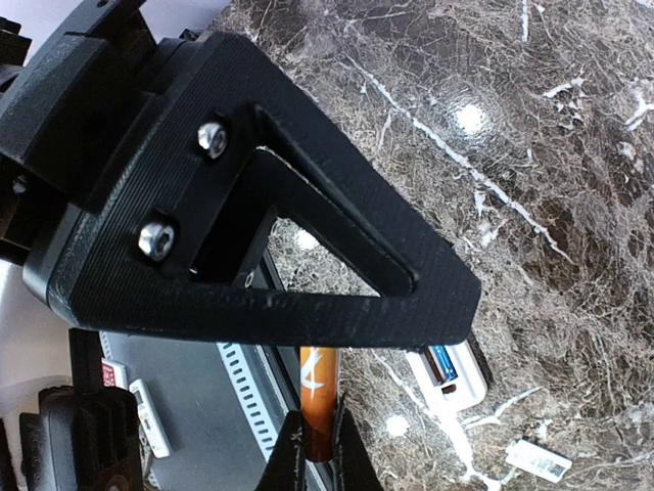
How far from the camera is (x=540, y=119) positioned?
22.3cm

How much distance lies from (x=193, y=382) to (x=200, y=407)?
0.119 ft

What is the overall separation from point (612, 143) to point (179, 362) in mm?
542

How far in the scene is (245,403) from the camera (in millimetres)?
373

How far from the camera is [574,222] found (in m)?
0.209

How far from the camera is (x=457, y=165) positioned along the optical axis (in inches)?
10.28

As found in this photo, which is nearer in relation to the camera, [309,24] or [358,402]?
[358,402]

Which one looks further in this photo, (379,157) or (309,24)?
(309,24)

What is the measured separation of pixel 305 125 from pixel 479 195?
22.6 centimetres

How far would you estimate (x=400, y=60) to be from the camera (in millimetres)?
290

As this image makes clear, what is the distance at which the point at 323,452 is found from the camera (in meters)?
0.086

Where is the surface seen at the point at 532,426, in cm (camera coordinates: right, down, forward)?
(16.9, 14.1, 21.4)

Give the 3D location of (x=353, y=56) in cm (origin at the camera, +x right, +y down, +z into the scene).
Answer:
(3.6, -19.1, 31.7)

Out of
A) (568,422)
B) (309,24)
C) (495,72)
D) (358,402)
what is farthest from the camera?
(309,24)

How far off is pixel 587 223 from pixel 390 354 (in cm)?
19.2

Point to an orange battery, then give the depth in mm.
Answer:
[315, 378], 84 mm

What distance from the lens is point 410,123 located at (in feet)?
0.932

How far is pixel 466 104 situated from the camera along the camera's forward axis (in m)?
0.256
